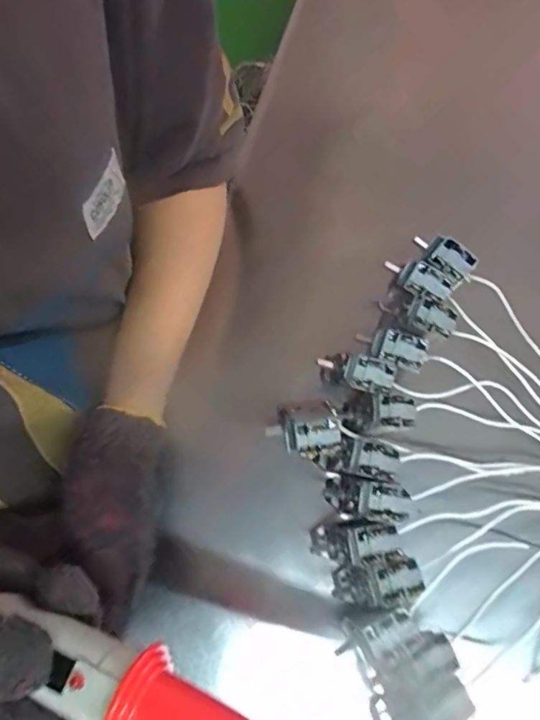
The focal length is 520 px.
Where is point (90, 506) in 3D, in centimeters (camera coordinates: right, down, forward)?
(-10.6, 8.6, 30.6)

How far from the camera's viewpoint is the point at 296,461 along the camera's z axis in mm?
404

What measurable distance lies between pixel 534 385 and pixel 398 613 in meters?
0.192

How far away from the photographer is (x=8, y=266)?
0.222m

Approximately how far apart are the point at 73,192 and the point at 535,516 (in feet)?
1.185

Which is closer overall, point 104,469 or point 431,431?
point 104,469

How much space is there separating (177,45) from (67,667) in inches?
12.25

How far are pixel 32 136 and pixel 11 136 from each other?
0.010 metres

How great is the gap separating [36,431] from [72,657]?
145 millimetres

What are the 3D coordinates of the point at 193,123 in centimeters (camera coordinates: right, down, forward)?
(-4.7, -14.6, 32.1)

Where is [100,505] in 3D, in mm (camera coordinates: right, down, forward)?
(-100, 86, 308)

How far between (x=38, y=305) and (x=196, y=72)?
0.163m

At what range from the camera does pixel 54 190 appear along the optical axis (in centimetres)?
22.9

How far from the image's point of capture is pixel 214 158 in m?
0.404

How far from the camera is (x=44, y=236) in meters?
0.234

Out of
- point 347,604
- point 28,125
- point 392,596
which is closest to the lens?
point 28,125

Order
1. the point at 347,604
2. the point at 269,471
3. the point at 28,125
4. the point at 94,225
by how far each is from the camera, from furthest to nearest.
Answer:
1. the point at 269,471
2. the point at 347,604
3. the point at 94,225
4. the point at 28,125

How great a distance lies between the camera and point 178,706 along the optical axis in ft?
0.678

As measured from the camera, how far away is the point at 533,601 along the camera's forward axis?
0.360 metres

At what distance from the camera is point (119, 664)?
0.213m

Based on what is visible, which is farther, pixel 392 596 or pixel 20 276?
pixel 392 596

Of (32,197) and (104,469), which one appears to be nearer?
(32,197)

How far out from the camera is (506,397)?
1.238 feet
